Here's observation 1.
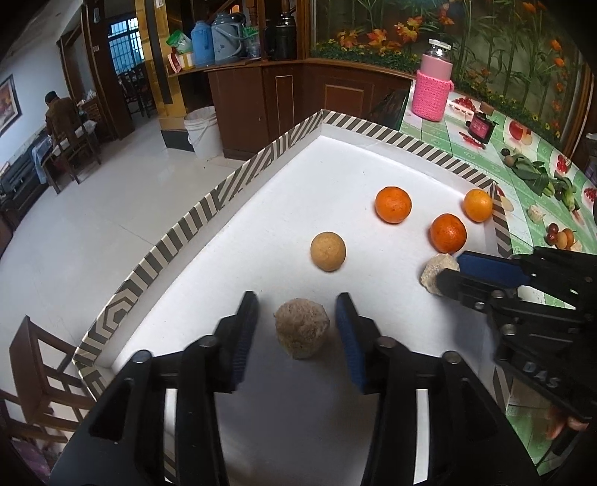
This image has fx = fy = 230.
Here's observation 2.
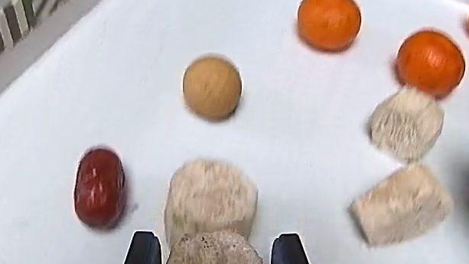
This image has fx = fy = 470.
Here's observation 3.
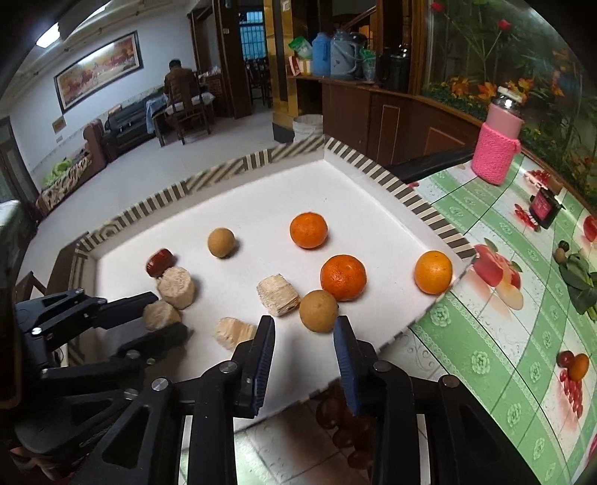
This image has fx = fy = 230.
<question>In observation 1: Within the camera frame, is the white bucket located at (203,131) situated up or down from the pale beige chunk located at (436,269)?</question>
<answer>up</answer>
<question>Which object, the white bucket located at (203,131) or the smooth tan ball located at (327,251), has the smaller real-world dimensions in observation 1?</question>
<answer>smooth tan ball</answer>
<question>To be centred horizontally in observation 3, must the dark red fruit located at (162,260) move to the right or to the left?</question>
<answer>right</answer>
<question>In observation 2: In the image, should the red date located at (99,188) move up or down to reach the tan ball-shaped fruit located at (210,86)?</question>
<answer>up</answer>
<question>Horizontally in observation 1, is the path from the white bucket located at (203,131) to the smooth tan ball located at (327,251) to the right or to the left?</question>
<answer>right</answer>
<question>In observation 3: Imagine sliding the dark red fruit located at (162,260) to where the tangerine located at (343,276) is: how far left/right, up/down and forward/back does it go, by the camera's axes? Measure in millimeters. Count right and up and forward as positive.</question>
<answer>145, -12, -23</answer>
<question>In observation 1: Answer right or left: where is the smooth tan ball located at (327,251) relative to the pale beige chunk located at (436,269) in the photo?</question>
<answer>left</answer>
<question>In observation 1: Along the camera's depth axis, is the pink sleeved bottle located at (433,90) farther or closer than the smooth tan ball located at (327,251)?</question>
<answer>farther</answer>
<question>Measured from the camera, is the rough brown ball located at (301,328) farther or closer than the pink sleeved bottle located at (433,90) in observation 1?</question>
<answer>closer</answer>
